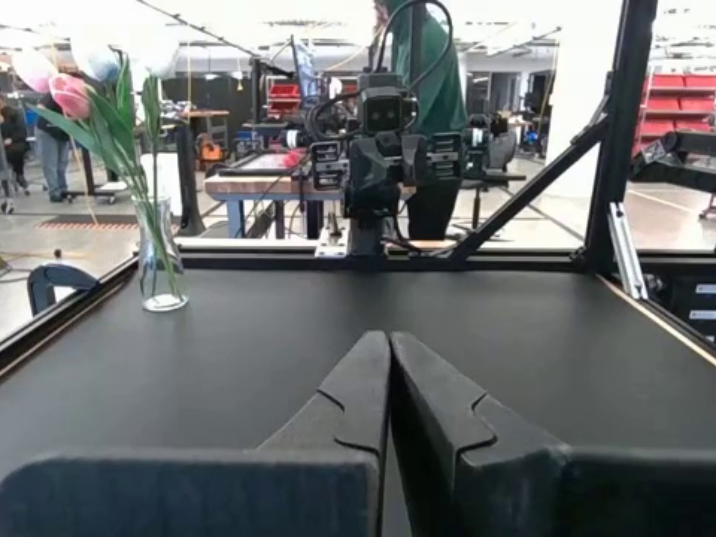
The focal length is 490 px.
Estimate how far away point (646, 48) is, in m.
0.64
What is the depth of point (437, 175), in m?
0.59
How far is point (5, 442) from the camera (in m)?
0.37
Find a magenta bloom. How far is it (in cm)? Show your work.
Location: (67, 88)
Edge pixels: (70, 76), (70, 118)
Size in the image = 118 − 76 = 42 px
Physical size ≈ 3.8 cm
Distance = focal length × physical size / size in the image = 490 × 3.8 / 42 = 44.3 cm
